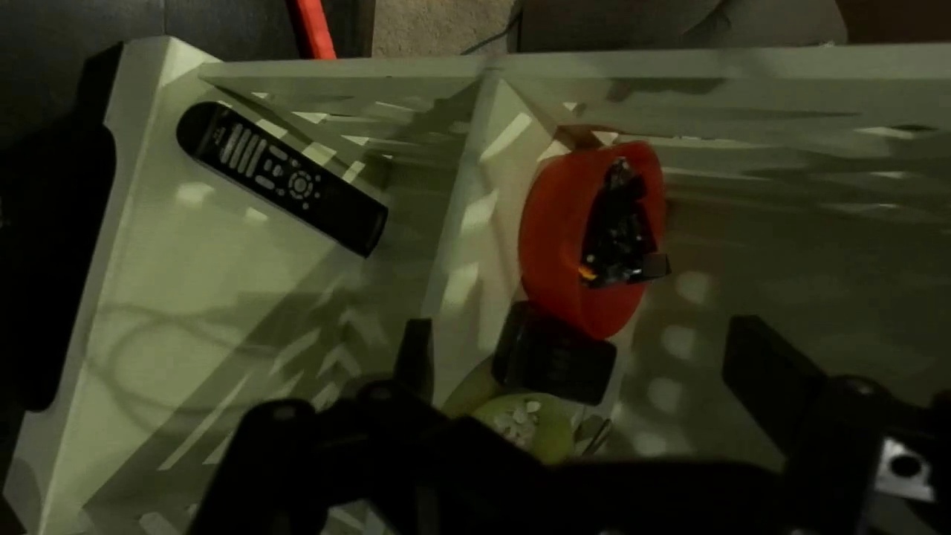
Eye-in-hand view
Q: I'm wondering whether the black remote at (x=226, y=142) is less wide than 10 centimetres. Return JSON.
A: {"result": true}
